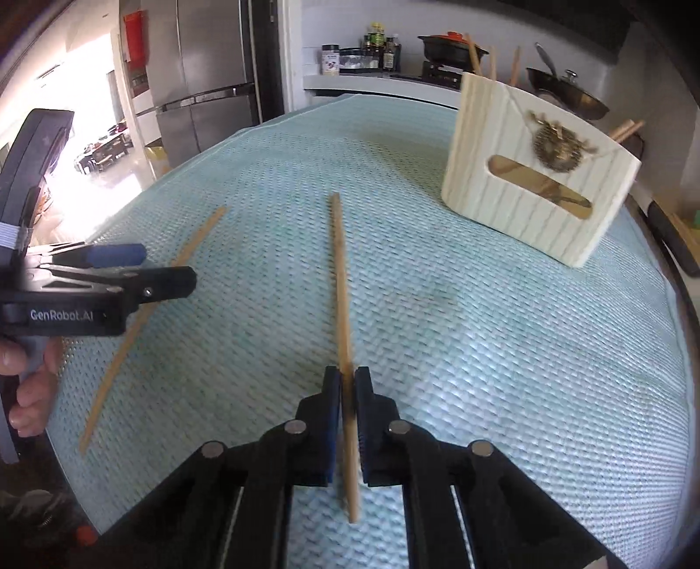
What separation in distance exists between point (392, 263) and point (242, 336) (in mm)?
105

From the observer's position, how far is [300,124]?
38.8 cm

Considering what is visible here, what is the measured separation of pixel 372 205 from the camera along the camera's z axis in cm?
21.9

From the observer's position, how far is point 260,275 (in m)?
0.169

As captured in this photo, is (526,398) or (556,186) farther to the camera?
(556,186)

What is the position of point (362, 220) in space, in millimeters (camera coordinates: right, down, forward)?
(13, -65, 206)

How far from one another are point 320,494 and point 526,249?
228 millimetres

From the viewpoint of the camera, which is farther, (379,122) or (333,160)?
(379,122)

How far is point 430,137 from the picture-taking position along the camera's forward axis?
0.354m

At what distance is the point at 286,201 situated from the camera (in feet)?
0.738

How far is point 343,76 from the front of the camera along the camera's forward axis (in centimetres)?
57.3

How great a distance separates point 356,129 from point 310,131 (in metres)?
0.072

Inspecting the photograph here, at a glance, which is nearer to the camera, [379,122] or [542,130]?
[542,130]

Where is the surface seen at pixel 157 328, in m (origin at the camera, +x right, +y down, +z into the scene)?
(-0.122, 0.016, 0.143)

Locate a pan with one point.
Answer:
(568,97)

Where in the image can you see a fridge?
[205, 79]

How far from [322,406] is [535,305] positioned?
161mm

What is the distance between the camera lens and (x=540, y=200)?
0.522ft

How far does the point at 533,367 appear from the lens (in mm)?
127
